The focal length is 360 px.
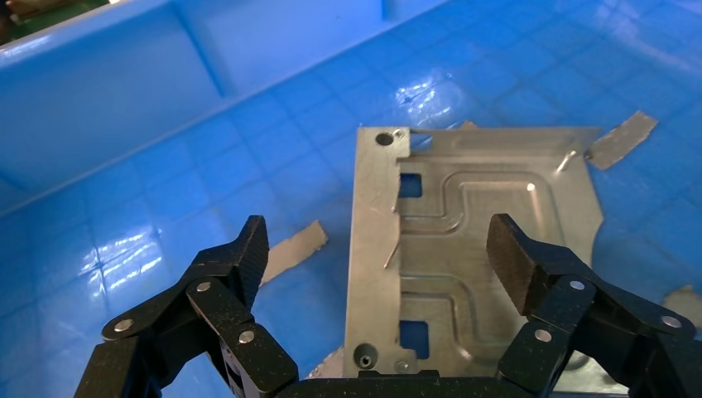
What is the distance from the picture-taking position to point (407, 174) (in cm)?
22.0

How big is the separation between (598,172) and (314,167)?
0.586ft

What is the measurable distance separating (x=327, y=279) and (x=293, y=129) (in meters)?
0.121

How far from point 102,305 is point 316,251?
0.428ft

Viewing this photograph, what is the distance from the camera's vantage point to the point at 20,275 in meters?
0.229

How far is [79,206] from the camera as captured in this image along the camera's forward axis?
0.255 m

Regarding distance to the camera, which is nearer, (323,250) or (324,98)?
(323,250)

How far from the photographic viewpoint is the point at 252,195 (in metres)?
0.240

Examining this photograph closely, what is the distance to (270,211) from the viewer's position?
0.759 ft

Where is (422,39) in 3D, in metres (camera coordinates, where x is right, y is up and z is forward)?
(0.060, 0.140, 0.306)

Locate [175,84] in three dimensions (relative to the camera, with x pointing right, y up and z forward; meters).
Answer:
(-0.125, 0.084, 0.254)

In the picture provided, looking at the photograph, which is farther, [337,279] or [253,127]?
[253,127]

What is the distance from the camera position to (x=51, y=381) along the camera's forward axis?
191mm

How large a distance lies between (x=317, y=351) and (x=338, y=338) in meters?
0.013

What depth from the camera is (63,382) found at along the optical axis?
0.191 m

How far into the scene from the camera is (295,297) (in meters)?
0.199

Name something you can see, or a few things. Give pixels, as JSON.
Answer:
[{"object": "blue bin", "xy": [124, 249]}, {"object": "stamped plate", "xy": [460, 254]}]
